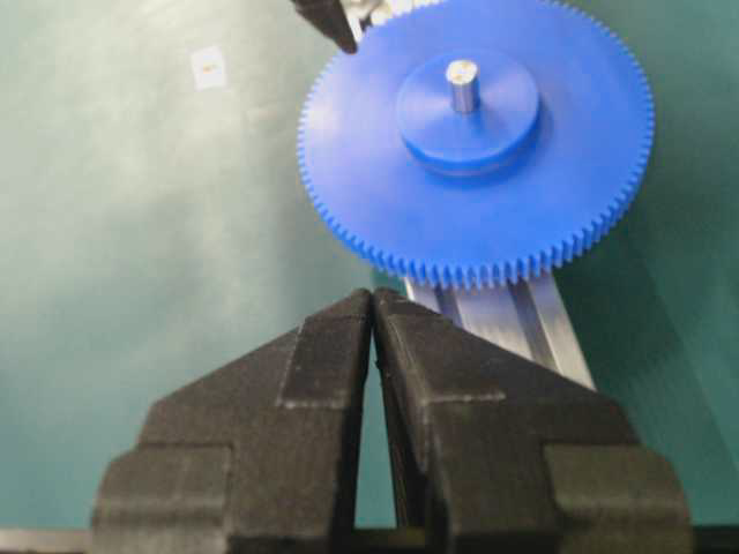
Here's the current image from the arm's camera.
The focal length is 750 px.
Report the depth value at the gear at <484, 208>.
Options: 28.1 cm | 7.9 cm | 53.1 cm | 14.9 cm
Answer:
28.1 cm
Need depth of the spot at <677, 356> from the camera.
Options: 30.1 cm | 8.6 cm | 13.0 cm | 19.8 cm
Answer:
30.1 cm
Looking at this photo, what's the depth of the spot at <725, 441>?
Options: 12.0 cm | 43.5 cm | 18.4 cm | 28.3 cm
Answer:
28.3 cm
